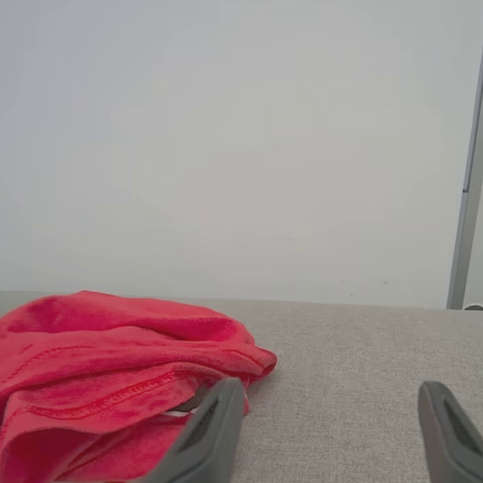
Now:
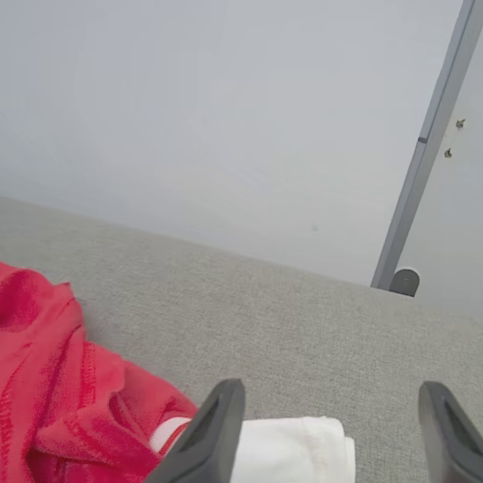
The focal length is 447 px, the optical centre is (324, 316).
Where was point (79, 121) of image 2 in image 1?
[180, 233]
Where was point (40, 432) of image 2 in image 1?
moved
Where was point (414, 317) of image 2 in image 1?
out of view
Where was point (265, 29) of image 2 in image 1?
[322, 129]
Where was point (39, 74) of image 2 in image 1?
[146, 202]
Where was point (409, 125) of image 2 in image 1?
[453, 176]
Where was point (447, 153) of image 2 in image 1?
out of view
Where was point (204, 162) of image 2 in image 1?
[284, 244]
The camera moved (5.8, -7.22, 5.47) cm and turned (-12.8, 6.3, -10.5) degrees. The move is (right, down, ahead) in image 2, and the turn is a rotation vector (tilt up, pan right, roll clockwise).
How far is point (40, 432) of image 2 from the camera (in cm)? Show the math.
Same point in image 1: it moved, so can't triangulate
Estimated depth ≈ 17.6 cm
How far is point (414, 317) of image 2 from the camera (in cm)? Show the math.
Same point in image 1: out of view, so can't triangulate
Estimated depth ≈ 42.0 cm
